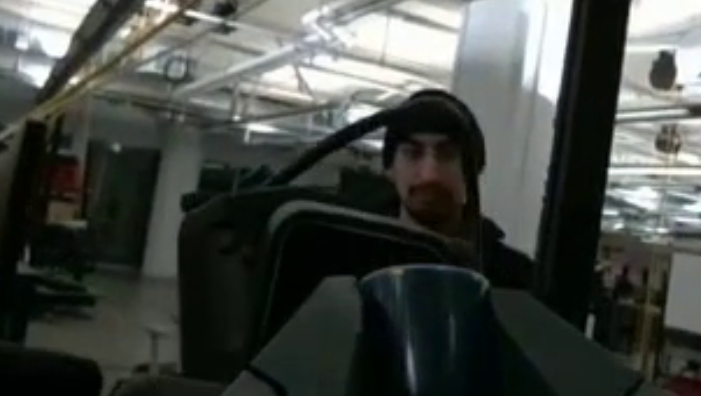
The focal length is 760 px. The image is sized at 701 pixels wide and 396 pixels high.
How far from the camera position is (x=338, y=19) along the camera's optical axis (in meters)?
4.56

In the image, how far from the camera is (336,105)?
4.60m

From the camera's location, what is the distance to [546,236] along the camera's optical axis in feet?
1.79

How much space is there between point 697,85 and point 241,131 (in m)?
2.70

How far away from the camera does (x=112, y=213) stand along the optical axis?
425.4cm

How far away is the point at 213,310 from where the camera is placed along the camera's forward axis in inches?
9.63

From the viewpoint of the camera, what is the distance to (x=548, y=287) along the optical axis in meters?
0.54

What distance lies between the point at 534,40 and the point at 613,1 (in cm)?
350.7

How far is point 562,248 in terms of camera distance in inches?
21.17

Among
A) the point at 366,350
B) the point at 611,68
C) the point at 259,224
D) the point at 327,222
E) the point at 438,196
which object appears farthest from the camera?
the point at 438,196

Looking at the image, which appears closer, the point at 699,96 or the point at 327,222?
the point at 327,222

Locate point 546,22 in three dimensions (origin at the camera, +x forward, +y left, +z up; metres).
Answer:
(3.899, -1.020, 0.917)

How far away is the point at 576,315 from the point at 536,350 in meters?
0.48

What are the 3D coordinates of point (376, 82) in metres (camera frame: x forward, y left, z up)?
(4.594, -0.157, 0.703)

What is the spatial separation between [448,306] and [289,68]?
4.60 m

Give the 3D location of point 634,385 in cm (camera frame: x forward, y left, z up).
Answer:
(7.3, -2.8, -1.8)

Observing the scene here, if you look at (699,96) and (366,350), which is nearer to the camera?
(366,350)

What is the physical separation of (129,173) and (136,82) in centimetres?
55.2

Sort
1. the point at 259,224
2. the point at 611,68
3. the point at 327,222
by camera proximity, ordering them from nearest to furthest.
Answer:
1. the point at 327,222
2. the point at 259,224
3. the point at 611,68

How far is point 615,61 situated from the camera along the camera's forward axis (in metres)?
0.55

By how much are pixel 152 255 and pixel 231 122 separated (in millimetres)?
910

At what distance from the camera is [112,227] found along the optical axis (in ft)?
13.93
